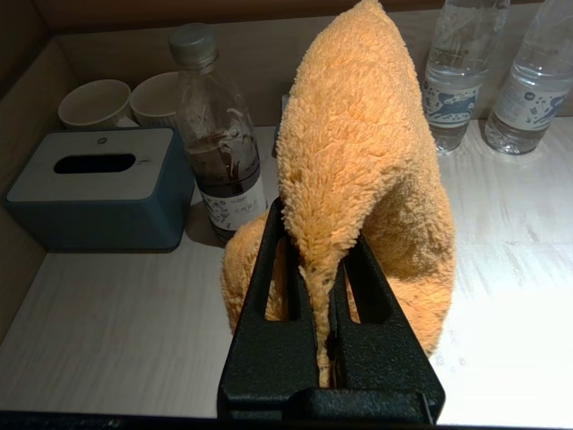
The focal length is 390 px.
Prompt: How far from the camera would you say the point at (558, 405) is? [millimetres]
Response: 311

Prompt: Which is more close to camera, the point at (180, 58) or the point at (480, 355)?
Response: point at (180, 58)

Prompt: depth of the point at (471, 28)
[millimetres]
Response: 379

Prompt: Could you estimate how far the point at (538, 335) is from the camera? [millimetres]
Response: 346

